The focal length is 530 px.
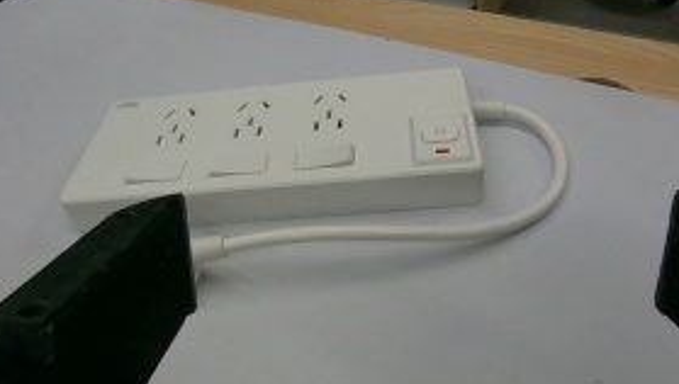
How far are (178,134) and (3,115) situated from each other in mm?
177

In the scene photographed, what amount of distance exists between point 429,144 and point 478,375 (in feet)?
0.36

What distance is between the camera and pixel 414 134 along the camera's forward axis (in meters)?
0.26

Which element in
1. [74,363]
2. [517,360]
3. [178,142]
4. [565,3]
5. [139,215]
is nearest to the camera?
[74,363]

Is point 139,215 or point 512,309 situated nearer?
point 139,215

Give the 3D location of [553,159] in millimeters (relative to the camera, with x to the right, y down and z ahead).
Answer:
(111, -17, 266)

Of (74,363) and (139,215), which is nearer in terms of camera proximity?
(74,363)

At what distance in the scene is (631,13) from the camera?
1494mm

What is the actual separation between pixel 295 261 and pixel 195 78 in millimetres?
192

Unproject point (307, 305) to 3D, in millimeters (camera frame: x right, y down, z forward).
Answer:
(-13, 50, 236)

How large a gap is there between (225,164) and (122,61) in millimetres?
202

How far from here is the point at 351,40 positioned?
39.1cm

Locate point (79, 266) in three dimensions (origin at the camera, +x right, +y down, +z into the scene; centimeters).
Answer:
(-3.4, 1.0, 7.2)

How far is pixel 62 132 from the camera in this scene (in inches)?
14.33

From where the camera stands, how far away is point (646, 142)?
0.27 m

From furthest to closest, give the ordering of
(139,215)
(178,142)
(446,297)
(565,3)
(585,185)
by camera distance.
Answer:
(565,3) > (178,142) > (585,185) > (446,297) > (139,215)

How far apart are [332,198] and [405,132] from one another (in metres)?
0.05

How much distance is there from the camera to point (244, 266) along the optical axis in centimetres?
25.7

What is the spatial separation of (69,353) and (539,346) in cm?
18.1

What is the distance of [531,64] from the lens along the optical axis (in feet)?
1.22

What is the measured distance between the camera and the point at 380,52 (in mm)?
372

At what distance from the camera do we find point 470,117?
0.880 ft

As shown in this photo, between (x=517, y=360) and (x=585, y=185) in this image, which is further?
(x=585, y=185)
